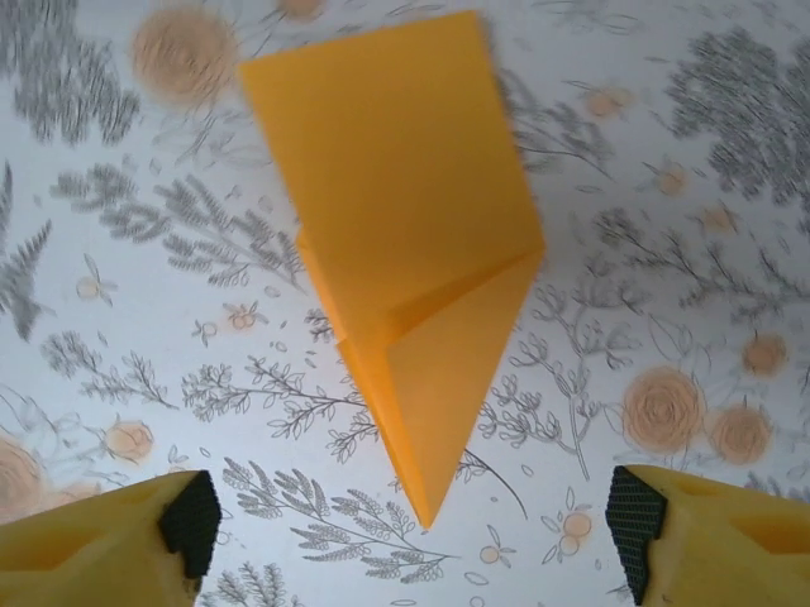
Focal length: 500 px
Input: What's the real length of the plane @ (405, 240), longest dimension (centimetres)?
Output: 16.7 centimetres.
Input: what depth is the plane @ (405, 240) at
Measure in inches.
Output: 7.8 inches.
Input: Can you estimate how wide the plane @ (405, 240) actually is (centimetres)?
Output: 10.0 centimetres.
